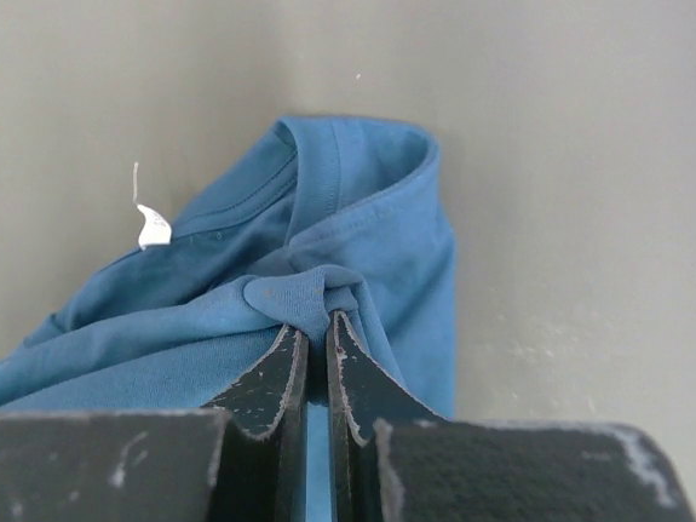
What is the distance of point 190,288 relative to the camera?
0.719ft

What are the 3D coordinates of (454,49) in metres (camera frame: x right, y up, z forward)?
(0.049, 0.098, 0.219)

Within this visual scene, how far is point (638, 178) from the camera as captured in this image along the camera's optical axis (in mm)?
219

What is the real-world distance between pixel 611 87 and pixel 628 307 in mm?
101

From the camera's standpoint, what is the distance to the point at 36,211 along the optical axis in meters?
0.242

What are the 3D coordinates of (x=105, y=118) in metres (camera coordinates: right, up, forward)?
(-0.123, 0.072, 0.234)

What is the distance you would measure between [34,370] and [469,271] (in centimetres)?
18.6

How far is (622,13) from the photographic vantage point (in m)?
0.212

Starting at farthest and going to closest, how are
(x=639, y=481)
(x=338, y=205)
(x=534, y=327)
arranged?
1. (x=534, y=327)
2. (x=338, y=205)
3. (x=639, y=481)

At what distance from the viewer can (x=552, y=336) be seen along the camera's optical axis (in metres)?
0.230

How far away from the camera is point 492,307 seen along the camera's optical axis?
0.757 feet

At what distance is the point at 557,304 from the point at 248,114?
0.174 metres

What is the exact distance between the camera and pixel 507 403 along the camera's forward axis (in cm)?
23.5

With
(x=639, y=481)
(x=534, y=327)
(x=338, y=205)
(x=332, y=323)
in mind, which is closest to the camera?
(x=639, y=481)

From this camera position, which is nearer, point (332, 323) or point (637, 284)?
point (332, 323)

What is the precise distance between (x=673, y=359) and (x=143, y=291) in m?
0.254

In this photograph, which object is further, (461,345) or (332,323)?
(461,345)

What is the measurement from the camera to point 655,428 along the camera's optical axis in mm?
232

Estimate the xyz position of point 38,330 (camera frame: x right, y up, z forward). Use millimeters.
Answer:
(-154, -34, 229)

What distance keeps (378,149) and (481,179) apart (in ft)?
0.166

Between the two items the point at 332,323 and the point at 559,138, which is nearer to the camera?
the point at 332,323

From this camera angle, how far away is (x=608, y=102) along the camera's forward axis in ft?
0.711

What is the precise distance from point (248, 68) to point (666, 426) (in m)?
0.265
